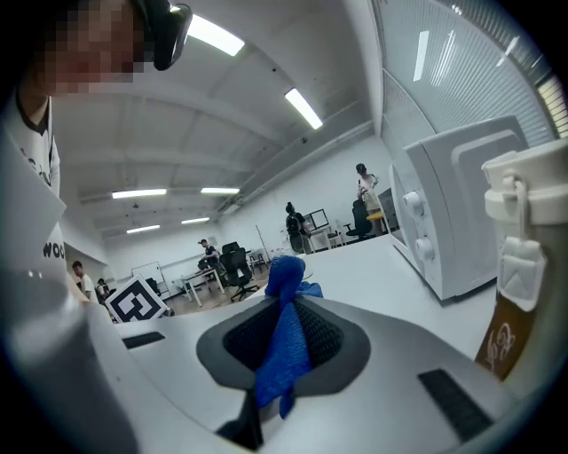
The spot at x=238, y=189 lies at roughly 4.05 m from the camera.
The camera sees the spot at x=367, y=208 at a depth of 2.37 m.
The distance between the lens and the spot at x=253, y=247 is 5.46 m.
The camera is separated from the spot at x=345, y=180 by 3.32 m.
The estimated distance from the spot at x=253, y=247 to the spot at x=238, y=189 is 2.50 m.
